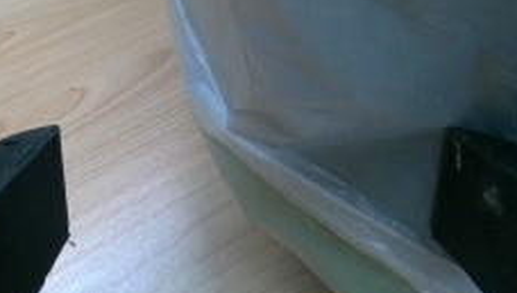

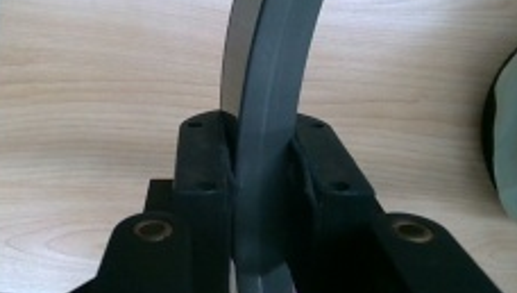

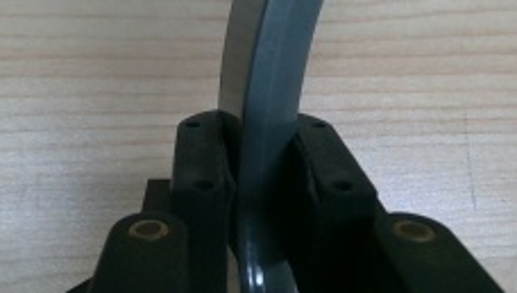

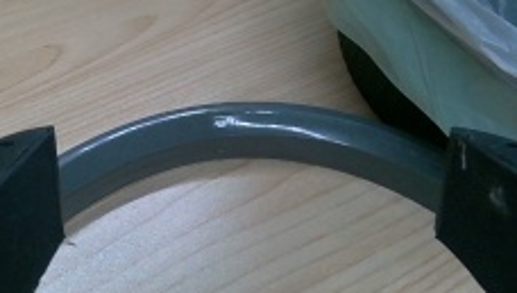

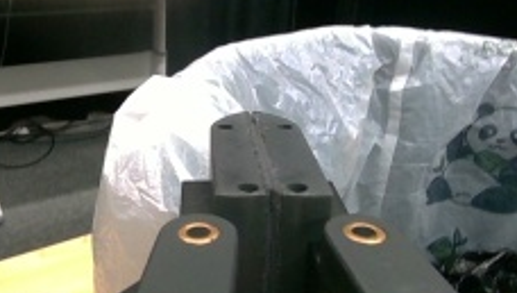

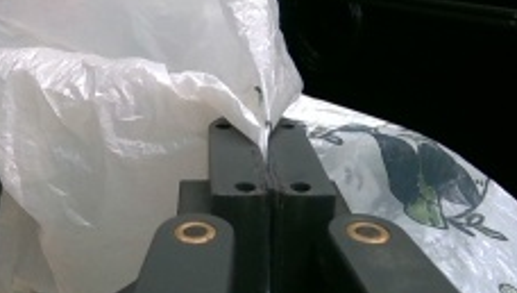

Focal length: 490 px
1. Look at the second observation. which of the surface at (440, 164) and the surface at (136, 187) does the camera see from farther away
The surface at (440, 164) sits farther back.
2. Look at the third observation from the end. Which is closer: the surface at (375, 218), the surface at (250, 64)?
The surface at (375, 218) is in front.
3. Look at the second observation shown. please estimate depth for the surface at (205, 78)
Roughly 15.1 inches.
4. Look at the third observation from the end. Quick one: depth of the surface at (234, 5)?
Around 10.4 inches.
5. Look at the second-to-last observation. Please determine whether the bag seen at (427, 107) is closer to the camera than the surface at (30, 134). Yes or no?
Yes.
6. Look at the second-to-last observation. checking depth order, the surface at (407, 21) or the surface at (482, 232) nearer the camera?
Pretty sure it's the surface at (482, 232).
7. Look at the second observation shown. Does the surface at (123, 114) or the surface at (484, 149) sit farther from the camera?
The surface at (484, 149), I'd say.
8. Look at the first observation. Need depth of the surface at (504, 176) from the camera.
Its depth is about 3.3 inches.
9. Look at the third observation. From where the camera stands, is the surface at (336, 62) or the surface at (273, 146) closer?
The closer one is the surface at (273, 146).
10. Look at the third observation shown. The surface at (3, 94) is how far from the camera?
About 5.2 inches.
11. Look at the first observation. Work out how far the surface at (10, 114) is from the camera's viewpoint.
About 9.1 inches from the camera.
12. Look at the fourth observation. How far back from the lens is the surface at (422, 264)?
It's about 7.8 inches away.
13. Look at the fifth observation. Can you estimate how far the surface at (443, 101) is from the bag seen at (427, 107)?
Looks like 0.4 inches.
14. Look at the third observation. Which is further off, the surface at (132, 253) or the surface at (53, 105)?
The surface at (53, 105) is further away.
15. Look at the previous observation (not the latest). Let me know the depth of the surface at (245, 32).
It's roughly 91.6 inches from the lens.
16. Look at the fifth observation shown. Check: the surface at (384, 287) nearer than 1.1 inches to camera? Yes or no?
No.
